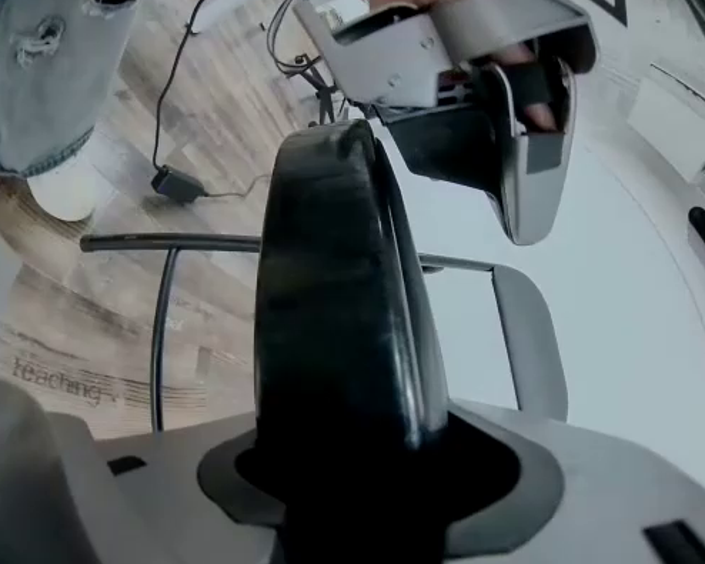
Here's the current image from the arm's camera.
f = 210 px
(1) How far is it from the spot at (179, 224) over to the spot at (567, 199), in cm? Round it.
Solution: Roughly 175 centimeters in a straight line.
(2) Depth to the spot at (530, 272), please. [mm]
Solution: Somewhere near 807 millimeters.
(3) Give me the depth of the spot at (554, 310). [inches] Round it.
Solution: 27 inches or so.
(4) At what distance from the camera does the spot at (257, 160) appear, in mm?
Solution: Roughly 722 millimeters from the viewpoint.
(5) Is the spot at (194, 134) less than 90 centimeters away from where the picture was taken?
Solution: yes
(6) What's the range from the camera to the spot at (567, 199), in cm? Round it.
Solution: It's 88 centimeters away.
